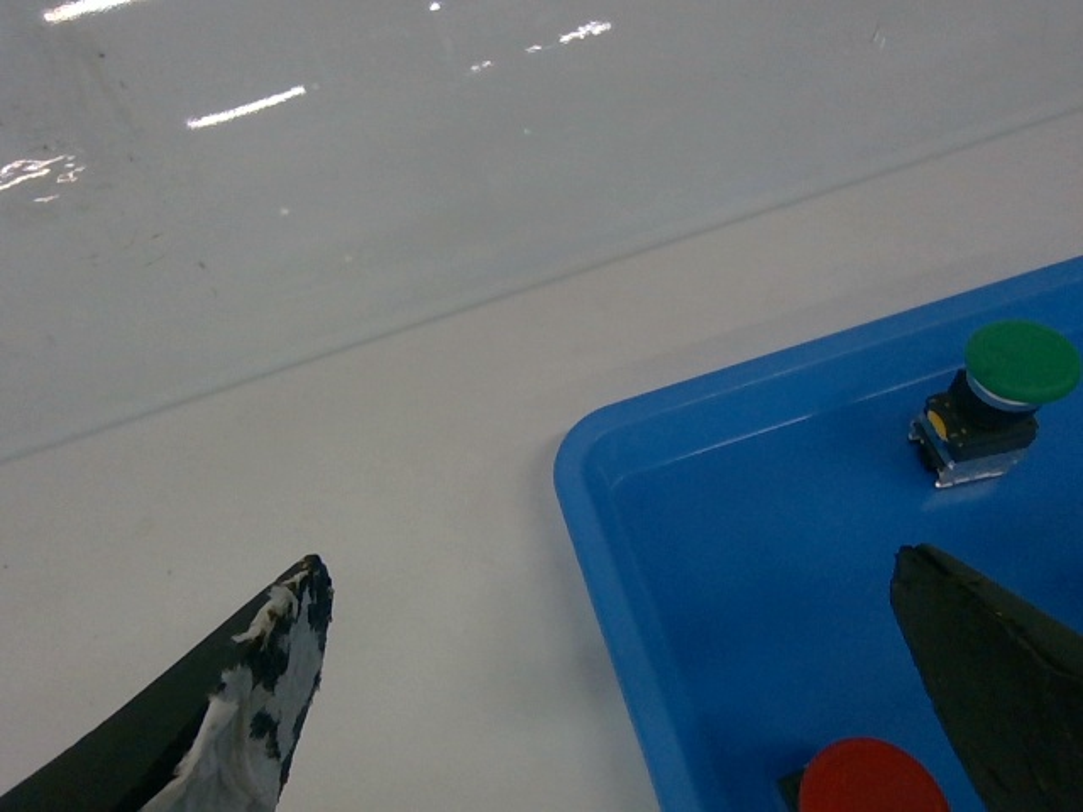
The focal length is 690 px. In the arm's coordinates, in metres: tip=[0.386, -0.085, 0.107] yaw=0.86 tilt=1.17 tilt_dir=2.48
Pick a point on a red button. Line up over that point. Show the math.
Red button: pixel (863, 773)
Where the gripper would land: (654, 770)
Offset right in the image ≈ 0.057 m
Offset up in the image ≈ -0.010 m
Image right, in the arm's axes = (cos(yaw), sin(yaw)) = (cos(0.86), sin(0.86)) = (0.652, 0.758)
Image up, in the arm's axes = (-sin(yaw), cos(yaw)) = (-0.758, 0.652)
Move = offset right * image right + offset up * image up = 0.057 * (0.652, 0.758) + (-0.010) * (-0.758, 0.652) = (0.045, 0.037) m
Target = tip + move = (0.386, -0.085) + (0.045, 0.037) = (0.431, -0.048) m
Length of the move = sqrt(0.045^2 + 0.037^2) = 0.058 m
Lined up already (within 0.02 m)? 0.058 >= 0.02, so no
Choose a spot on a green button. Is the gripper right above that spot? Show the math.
Green button: pixel (1024, 362)
Where the gripper would land: (654, 770)
Offset right in the image ≈ 0.152 m
Offset up in the image ≈ 0.123 m
Image right, in the arm's axes = (cos(yaw), sin(yaw)) = (cos(0.86), sin(0.86)) = (0.652, 0.758)
Image up, in the arm's axes = (-sin(yaw), cos(yaw)) = (-0.758, 0.652)
Move = offset right * image right + offset up * image up = 0.152 * (0.652, 0.758) + 0.123 * (-0.758, 0.652) = (0.006, 0.195) m
Target = tip + move = (0.386, -0.085) + (0.006, 0.195) = (0.392, 0.110) m
Length of the move = sqrt(0.006^2 + 0.195^2) = 0.195 m
Lined up (within 0.02 m)? 0.195 >= 0.02, so no
